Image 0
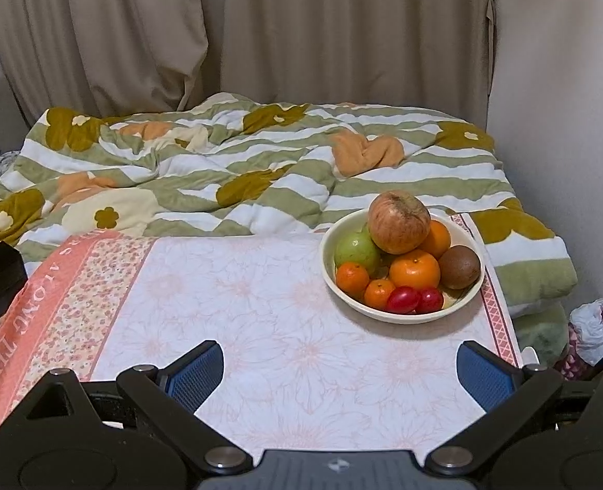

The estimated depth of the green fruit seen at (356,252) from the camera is 0.438 m.
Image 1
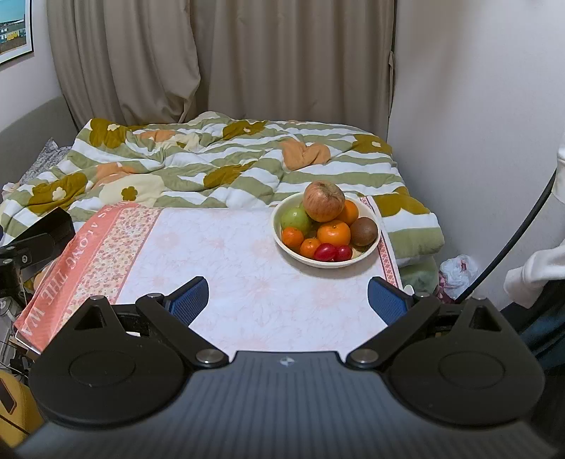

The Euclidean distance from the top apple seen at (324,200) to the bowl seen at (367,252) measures 0.111 m.
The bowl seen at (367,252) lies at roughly 0.414 m from the camera.
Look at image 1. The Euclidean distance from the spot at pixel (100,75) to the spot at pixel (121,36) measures 0.303 m.
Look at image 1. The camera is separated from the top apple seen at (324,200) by 0.416 m.
